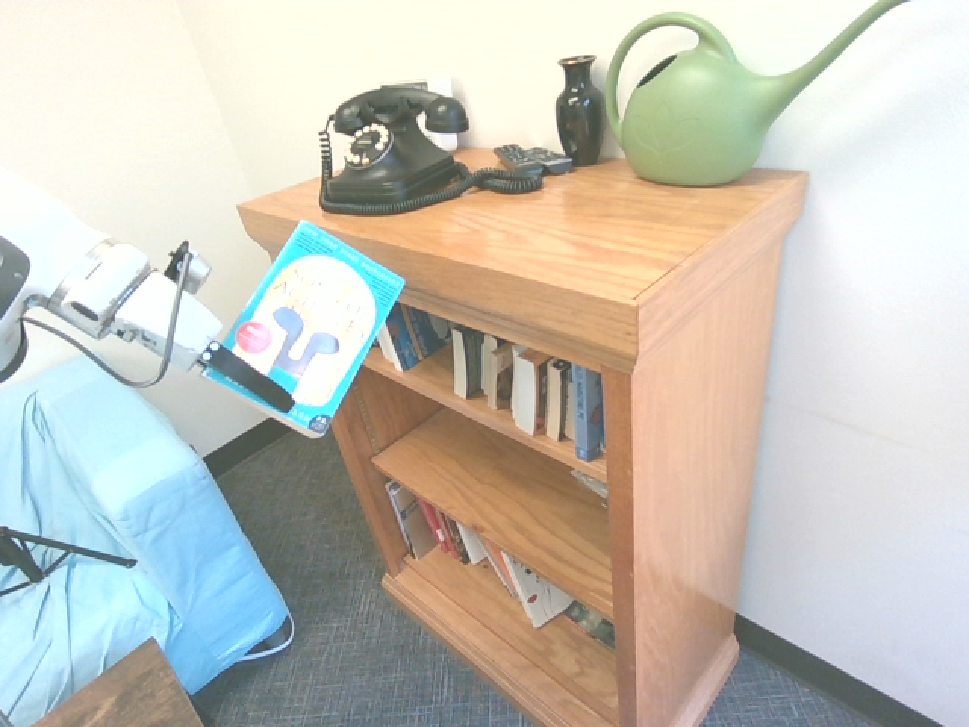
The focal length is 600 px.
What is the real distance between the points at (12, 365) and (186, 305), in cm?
22.0
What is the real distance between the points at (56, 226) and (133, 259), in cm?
8.4
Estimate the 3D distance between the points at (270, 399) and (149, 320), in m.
0.150
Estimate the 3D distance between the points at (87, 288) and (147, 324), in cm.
5.9
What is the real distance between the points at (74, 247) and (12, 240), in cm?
4.2
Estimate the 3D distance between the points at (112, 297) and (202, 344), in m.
0.077
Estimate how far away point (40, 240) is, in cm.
50.4
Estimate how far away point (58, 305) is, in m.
0.520
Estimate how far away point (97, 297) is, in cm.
48.2
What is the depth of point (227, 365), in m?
0.582
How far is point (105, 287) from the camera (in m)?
0.485
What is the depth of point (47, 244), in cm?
50.7
